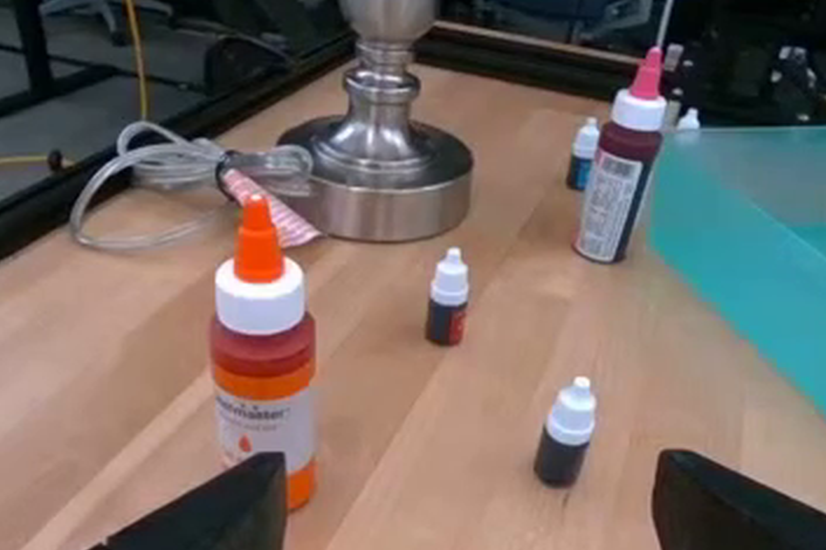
the pink-topped bottle located at [628, 148] aperture needed: 0.032 meters
object length the pink-topped bottle located at [628, 148]: 0.120 meters
distant one of the orange-topped bottle located at [265, 324], the tiny bottle located at [572, 417]: the tiny bottle
camera-to-pink-topped bottle located at [628, 148] distance: 0.412 meters
point-to-point distance the pink-topped bottle located at [628, 148]–the orange-topped bottle located at [265, 324]: 0.263 meters
